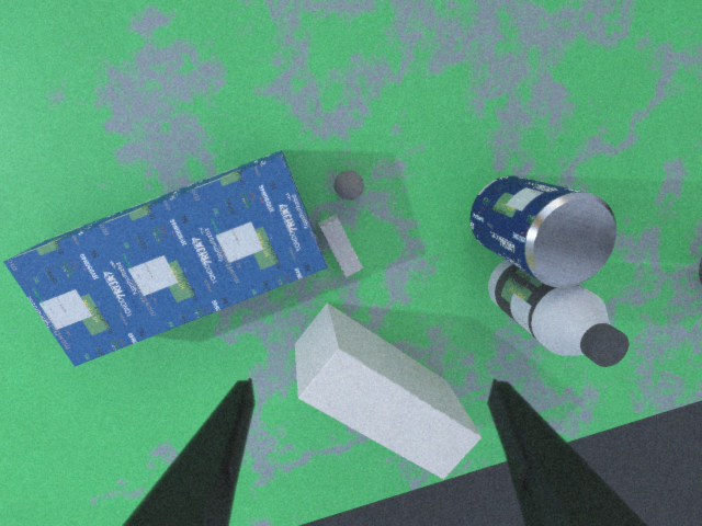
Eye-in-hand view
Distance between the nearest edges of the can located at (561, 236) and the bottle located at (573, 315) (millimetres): 10
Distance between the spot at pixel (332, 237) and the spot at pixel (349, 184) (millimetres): 50
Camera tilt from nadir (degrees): 20
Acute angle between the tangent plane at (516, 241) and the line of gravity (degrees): 0
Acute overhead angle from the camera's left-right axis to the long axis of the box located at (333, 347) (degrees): 38
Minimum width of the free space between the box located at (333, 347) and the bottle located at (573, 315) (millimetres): 98
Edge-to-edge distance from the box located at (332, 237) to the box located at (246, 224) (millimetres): 6
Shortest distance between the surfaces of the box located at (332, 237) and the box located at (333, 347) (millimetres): 35
